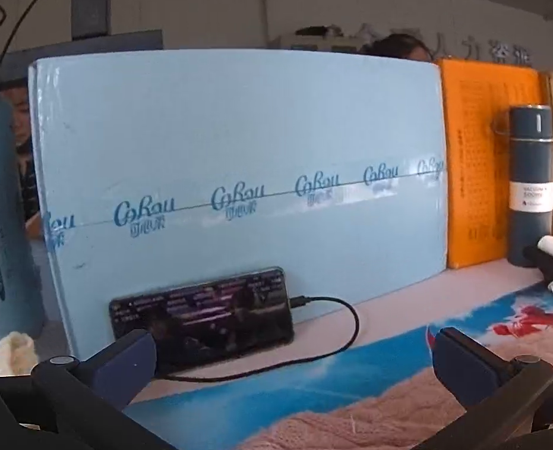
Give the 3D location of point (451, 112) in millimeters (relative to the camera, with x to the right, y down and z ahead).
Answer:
(225, -146, 530)

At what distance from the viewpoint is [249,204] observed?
0.400 meters

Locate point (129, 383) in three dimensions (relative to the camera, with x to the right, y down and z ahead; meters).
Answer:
(-0.041, 0.044, 0.114)

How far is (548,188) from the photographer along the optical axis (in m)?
0.512

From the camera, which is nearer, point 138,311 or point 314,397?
point 314,397

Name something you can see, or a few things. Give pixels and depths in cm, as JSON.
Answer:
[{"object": "dark vacuum bottle", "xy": [531, 185], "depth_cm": 51.3}, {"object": "orange box", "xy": [490, 161], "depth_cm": 55.8}, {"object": "charging phone", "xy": [205, 322], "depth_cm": 37.3}]

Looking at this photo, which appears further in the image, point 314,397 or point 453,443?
point 314,397

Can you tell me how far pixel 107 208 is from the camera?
1.112 feet

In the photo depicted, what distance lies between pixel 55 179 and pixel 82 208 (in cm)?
3.2

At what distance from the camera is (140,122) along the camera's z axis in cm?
34.4

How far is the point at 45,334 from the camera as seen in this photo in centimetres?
44.6

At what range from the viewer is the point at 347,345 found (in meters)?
0.381

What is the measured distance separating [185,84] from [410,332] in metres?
0.303

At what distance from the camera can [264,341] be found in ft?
1.286

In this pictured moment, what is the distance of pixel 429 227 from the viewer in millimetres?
528

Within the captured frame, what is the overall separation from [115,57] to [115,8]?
12.742 ft

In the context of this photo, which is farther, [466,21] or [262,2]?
[466,21]

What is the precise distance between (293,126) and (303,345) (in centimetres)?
20.5
